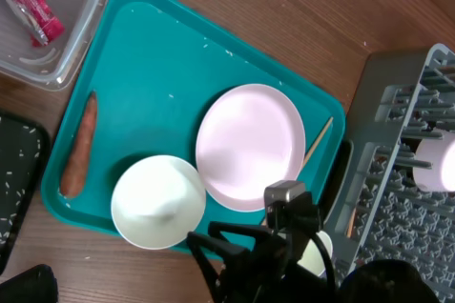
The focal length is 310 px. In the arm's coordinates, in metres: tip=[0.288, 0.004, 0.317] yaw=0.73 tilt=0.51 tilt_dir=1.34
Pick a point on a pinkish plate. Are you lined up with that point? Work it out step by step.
Pinkish plate: at (251, 146)
Spot straight below the gripper: (96, 158)
Gap right in the picture ≈ 0.220 m
Gap up in the picture ≈ 0.009 m
Picture right, in the arm's axes = (cos(yaw), sin(yaw)) = (cos(0.73), sin(0.73)) = (0.745, 0.667)
Picture up, in the arm's axes = (-sin(yaw), cos(yaw)) = (-0.667, 0.745)
Move = gap right × picture right + gap up × picture up = 0.220 × (0.745, 0.667) + 0.009 × (-0.667, 0.745) = (0.158, 0.153) m
Target = tip + move = (0.288, 0.004) + (0.158, 0.153) = (0.446, 0.157) m
Length of the move = √(0.158² + 0.153²) = 0.220 m
Lined up (within 0.02 m)? 0.220 ≥ 0.02, so no
